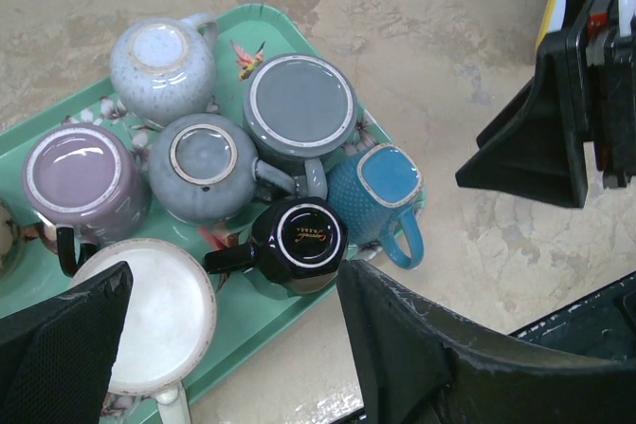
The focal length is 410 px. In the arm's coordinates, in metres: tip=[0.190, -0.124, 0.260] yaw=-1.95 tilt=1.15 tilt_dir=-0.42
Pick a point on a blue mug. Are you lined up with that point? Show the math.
Blue mug: pixel (374, 181)
Where the gripper would land, going straight down: (227, 308)
Gap right in the picture ≈ 0.109 m
Gap up in the picture ≈ 0.091 m
Picture right, in the arm's axes = (cos(yaw), sin(yaw)) = (cos(-1.95), sin(-1.95)) = (-0.370, -0.929)
Picture up, in the arm's axes = (-sin(yaw), cos(yaw)) = (0.929, -0.370)
Move = gap right × picture right + gap up × picture up = 0.109 × (-0.370, -0.929) + 0.091 × (0.929, -0.370) = (0.044, -0.135) m
Target = tip + move = (0.190, -0.124) + (0.044, -0.135) = (0.234, -0.259) m
Distance to move = √(0.044² + (-0.135)²) = 0.142 m
Lined up (within 0.02 m)? 0.142 ≥ 0.02, so no
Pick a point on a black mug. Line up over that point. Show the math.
Black mug: pixel (296, 246)
Where the gripper would land, going straight down: (227, 308)
Gap right in the picture ≈ 0.044 m
Gap up in the picture ≈ 0.037 m
Picture right, in the arm's axes = (cos(yaw), sin(yaw)) = (cos(-1.95), sin(-1.95)) = (-0.370, -0.929)
Picture up, in the arm's axes = (-sin(yaw), cos(yaw)) = (0.929, -0.370)
Move = gap right × picture right + gap up × picture up = 0.044 × (-0.370, -0.929) + 0.037 × (0.929, -0.370) = (0.018, -0.055) m
Target = tip + move = (0.190, -0.124) + (0.018, -0.055) = (0.208, -0.179) m
Distance to move = √(0.018² + (-0.055)²) = 0.058 m
Lined up to begin with (within 0.02 m)? 0.058 ≥ 0.02, so no
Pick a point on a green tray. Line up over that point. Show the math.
Green tray: pixel (257, 314)
Where the gripper would land, going straight down: (227, 308)
Gap right in the picture ≈ 0.028 m
Gap up in the picture ≈ -0.005 m
Picture right, in the arm's axes = (cos(yaw), sin(yaw)) = (cos(-1.95), sin(-1.95)) = (-0.370, -0.929)
Picture up, in the arm's axes = (-sin(yaw), cos(yaw)) = (0.929, -0.370)
Move = gap right × picture right + gap up × picture up = 0.028 × (-0.370, -0.929) + (-0.005) × (0.929, -0.370) = (-0.015, -0.024) m
Target = tip + move = (0.190, -0.124) + (-0.015, -0.024) = (0.175, -0.148) m
Distance to move = √((-0.015)² + (-0.024)²) = 0.028 m
Lined up to begin with (within 0.02 m)? 0.028 ≥ 0.02, so no
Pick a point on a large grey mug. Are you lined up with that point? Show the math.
Large grey mug: pixel (299, 101)
Where the gripper would land, going straight down: (227, 308)
Gap right in the picture ≈ 0.054 m
Gap up in the picture ≈ 0.170 m
Picture right, in the arm's axes = (cos(yaw), sin(yaw)) = (cos(-1.95), sin(-1.95)) = (-0.370, -0.929)
Picture up, in the arm's axes = (-sin(yaw), cos(yaw)) = (0.929, -0.370)
Move = gap right × picture right + gap up × picture up = 0.054 × (-0.370, -0.929) + 0.170 × (0.929, -0.370) = (0.138, -0.113) m
Target = tip + move = (0.190, -0.124) + (0.138, -0.113) = (0.328, -0.237) m
Distance to move = √(0.138² + (-0.113)²) = 0.178 m
Lined up (within 0.02 m)? 0.178 ≥ 0.02, so no
